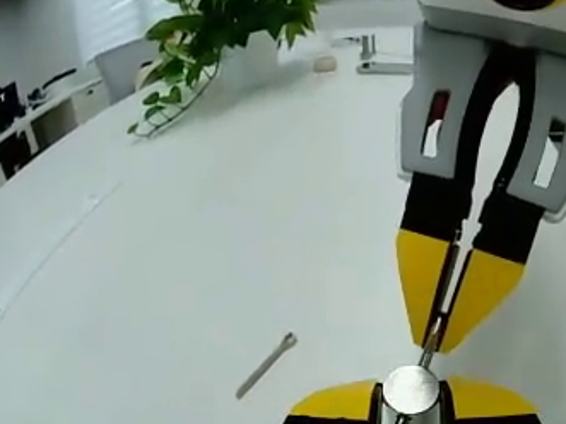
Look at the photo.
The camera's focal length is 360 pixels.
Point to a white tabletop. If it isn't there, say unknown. (176, 269)
